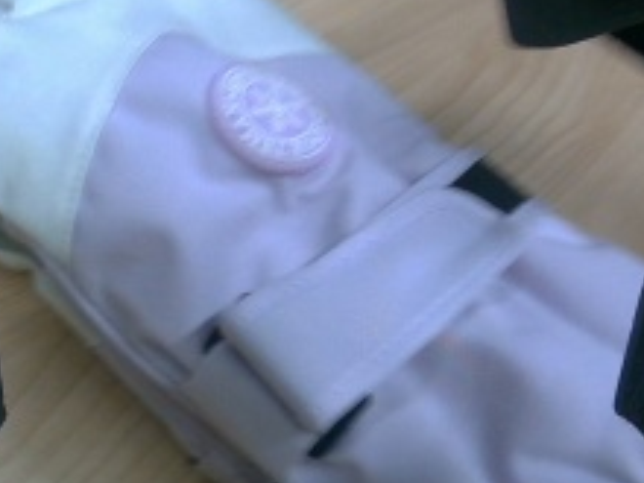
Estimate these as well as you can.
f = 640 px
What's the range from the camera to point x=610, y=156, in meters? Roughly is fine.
Approximately 0.32 meters

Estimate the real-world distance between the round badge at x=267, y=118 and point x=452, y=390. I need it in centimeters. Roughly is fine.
Approximately 7 centimeters

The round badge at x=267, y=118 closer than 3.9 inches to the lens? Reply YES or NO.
NO

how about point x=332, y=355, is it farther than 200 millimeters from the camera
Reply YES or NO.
NO

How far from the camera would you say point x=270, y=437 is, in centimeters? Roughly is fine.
Approximately 11 centimeters

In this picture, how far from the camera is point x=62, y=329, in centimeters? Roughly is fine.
Approximately 17 centimeters

